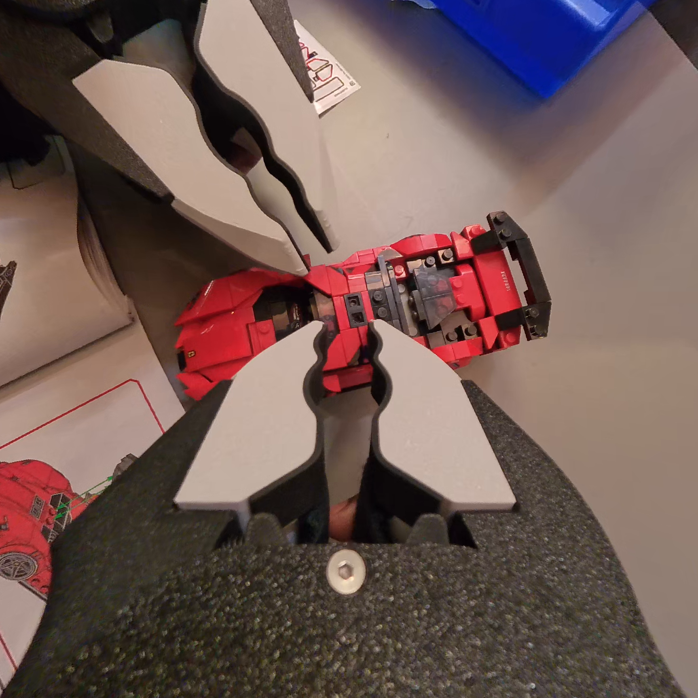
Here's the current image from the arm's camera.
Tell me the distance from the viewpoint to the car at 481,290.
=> 0.165 m.
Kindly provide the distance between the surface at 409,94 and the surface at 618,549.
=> 0.297 m.
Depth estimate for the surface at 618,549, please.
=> 0.173 m.
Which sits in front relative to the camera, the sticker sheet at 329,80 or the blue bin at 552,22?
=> The blue bin.
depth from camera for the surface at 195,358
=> 0.156 m.
